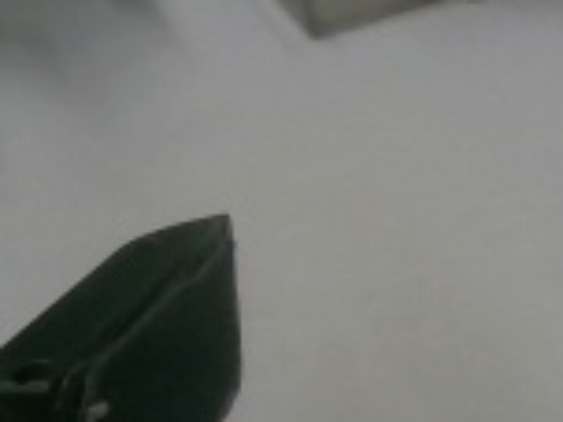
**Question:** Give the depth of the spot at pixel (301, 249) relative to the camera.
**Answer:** 28.7 cm

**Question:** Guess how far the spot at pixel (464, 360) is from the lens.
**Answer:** 24.6 cm

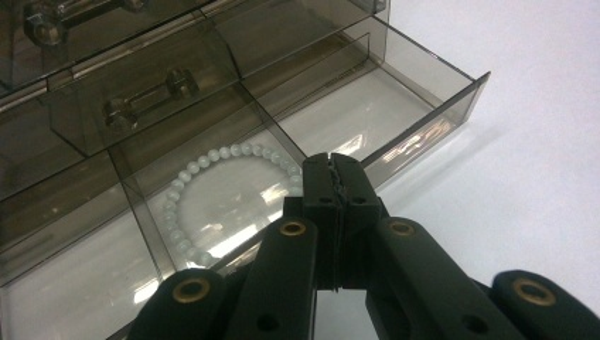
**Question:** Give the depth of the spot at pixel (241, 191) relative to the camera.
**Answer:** 14.8 cm

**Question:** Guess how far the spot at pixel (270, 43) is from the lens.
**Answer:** 13.1 cm

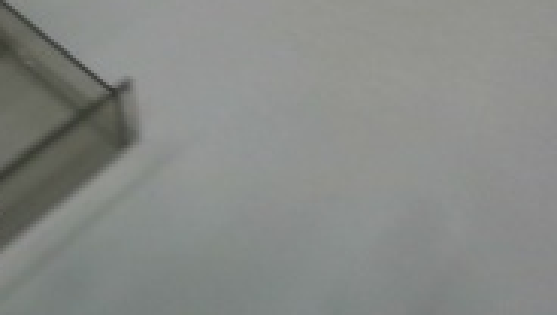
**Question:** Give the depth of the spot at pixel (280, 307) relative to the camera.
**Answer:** 18.8 cm

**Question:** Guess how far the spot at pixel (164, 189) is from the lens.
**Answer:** 20.7 cm

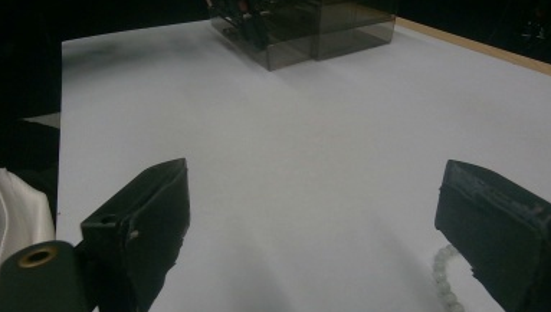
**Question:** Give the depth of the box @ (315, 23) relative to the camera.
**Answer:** 38.0 cm

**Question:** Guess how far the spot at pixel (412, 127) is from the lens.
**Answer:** 27.9 cm

